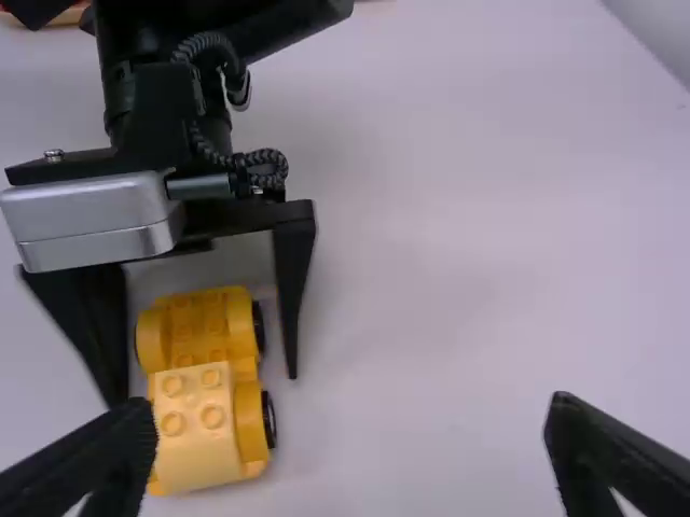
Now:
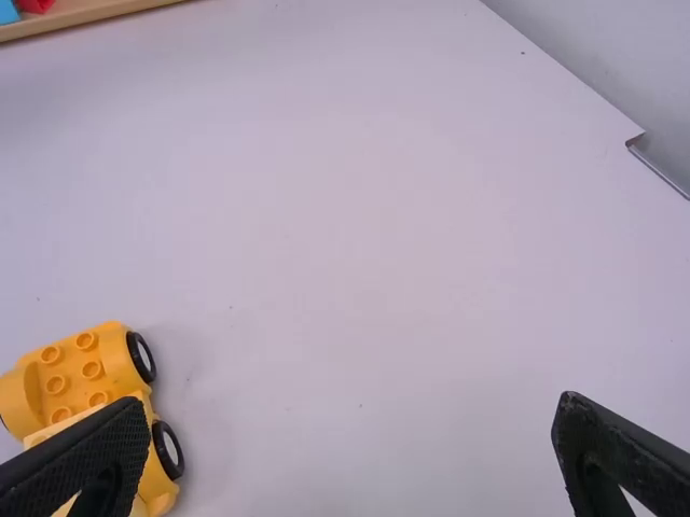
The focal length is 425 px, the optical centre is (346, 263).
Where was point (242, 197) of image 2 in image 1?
[371, 196]
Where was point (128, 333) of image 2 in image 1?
[253, 301]
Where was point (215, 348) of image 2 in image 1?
[323, 335]
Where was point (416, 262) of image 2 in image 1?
[535, 299]
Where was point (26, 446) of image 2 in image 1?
[155, 380]
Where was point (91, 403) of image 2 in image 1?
[210, 357]
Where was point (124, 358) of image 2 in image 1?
[247, 322]
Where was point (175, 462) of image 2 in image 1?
[272, 433]
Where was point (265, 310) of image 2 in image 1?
[376, 311]
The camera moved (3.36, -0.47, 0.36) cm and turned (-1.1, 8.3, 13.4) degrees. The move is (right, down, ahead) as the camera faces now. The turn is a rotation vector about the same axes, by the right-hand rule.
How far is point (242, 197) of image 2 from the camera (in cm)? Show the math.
Match in image 1: (371, 196)
Lens distortion: small
Without the rotation = (371, 196) rotated by (1.1, -8.3, -13.4) degrees = (293, 191)
Parallax in x = 293 − 242 = 51 px
Pixels from centre = 293 − 346 = -53 px
Depth = (focal length × move right − pixels from centre × move ahead) ÷ parallax = (425 × 3.36 − (-53) × 0.36) ÷ 51 = (1428 − (-19.08)) ÷ 51 = 1447.08 ÷ 51 = 28.4 cm
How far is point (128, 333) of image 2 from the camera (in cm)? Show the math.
Match in image 1: (253, 301)
Lens distortion: small
Without the rotation = (253, 301) rotated by (1.1, -8.3, -13.4) degrees = (198, 323)
Parallax in x = 198 − 128 = 70 px
Pixels from centre = 198 − 346 = -148 px
Depth = (focal length × move right − pixels from centre × move ahead) ÷ parallax = (425 × 3.36 − (-148) × 0.36) ÷ 70 = (1428 − (-53.28)) ÷ 70 = 1481.28 ÷ 70 = 21.2 cm
